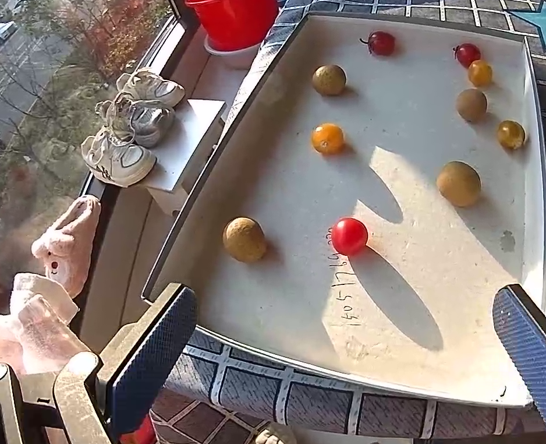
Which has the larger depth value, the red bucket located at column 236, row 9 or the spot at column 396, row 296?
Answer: The red bucket located at column 236, row 9.
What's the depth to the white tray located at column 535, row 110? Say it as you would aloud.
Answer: Seven inches.
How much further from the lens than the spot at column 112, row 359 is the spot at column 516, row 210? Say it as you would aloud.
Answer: Four inches.
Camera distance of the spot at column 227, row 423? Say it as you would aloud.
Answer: Eleven inches.
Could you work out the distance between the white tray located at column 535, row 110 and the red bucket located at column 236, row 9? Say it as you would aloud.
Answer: Forty-three inches.
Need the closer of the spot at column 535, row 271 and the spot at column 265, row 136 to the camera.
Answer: The spot at column 535, row 271.
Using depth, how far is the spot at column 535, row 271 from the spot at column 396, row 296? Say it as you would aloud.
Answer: Three inches.
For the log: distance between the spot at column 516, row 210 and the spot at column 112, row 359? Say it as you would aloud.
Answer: Nine inches.
